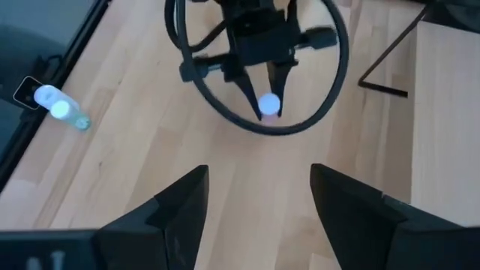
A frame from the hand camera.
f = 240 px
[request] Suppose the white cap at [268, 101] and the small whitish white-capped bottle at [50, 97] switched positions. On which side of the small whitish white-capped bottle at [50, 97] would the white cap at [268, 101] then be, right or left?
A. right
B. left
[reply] B. left
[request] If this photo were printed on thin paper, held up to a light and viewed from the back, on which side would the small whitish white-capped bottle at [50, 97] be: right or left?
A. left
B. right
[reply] B. right
